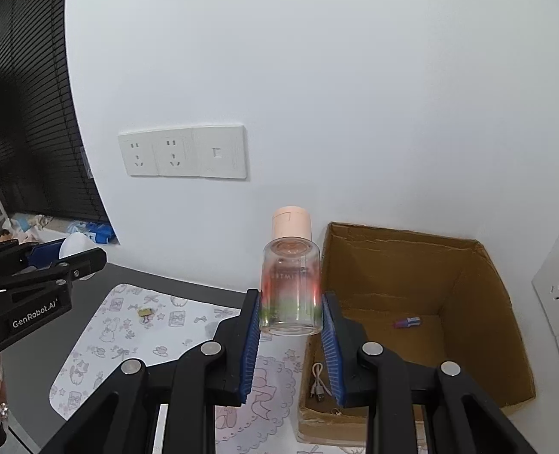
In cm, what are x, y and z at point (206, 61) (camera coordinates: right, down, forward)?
(-10.7, -24.0, 31.9)

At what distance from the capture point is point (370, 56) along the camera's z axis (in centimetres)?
28.1

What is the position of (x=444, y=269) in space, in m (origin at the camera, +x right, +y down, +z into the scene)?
(0.313, 0.080, 0.430)

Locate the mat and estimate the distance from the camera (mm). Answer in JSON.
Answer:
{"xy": [115, 345], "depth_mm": 454}

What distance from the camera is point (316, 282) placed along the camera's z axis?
122mm

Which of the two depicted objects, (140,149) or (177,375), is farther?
(140,149)

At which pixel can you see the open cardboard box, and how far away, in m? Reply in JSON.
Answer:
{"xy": [479, 268], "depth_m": 0.342}

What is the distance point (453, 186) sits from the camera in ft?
1.17

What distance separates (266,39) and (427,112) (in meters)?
0.24

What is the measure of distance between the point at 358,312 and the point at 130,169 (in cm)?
54.3

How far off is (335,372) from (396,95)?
0.35 m

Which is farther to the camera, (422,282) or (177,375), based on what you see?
(422,282)

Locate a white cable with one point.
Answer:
(318, 382)

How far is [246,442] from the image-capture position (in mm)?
314

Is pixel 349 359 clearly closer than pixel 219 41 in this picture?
Yes

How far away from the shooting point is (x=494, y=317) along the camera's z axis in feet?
0.90

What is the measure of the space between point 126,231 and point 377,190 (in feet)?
1.81

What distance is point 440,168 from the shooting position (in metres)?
0.35

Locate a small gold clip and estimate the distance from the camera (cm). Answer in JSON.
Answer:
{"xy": [145, 313], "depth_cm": 53.0}

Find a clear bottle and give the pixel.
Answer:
[291, 290]

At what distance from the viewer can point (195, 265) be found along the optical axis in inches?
22.68

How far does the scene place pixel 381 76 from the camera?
29.4 centimetres
